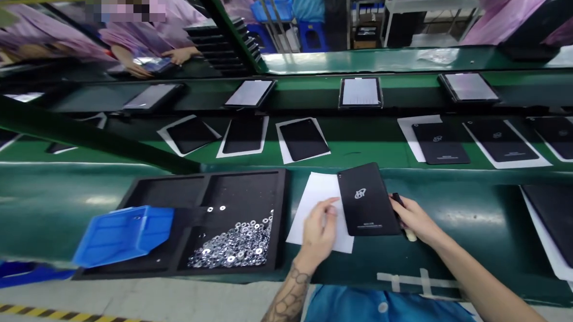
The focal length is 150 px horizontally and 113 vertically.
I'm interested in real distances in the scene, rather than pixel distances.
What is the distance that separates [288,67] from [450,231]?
2443mm

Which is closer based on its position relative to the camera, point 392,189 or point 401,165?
point 392,189

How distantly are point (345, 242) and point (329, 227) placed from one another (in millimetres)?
106

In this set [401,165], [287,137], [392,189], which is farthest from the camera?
[287,137]

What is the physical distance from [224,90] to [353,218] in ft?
2.838

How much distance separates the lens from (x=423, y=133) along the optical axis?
384mm

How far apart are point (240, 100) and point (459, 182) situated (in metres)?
1.461

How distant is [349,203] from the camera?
0.345m

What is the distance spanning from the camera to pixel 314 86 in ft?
2.098

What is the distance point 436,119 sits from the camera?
384 millimetres

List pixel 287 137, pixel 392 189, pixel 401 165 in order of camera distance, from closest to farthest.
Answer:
pixel 392 189 < pixel 401 165 < pixel 287 137

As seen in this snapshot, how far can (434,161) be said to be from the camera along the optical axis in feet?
1.083

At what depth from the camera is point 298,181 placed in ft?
1.461

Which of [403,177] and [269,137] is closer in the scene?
[403,177]

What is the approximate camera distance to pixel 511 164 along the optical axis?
0.777ft

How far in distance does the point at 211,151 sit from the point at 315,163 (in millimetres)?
382

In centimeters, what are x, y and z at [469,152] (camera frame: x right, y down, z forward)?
(52.8, -3.3, 30.0)

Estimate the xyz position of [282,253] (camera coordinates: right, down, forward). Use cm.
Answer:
(-0.6, 28.3, 37.4)

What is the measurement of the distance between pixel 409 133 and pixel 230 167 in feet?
1.941

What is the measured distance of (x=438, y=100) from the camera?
399 millimetres

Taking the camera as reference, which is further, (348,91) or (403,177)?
(348,91)

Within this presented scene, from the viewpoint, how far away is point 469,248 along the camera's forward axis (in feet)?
0.725

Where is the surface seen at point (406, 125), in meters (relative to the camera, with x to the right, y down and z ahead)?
(0.396, -0.162, 0.419)
